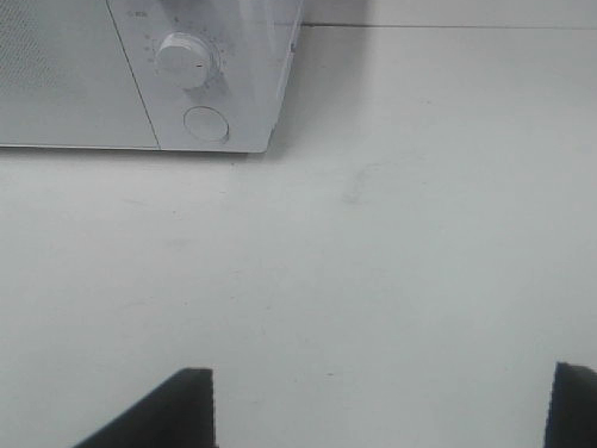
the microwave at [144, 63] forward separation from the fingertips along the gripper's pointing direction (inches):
15
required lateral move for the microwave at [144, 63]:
left
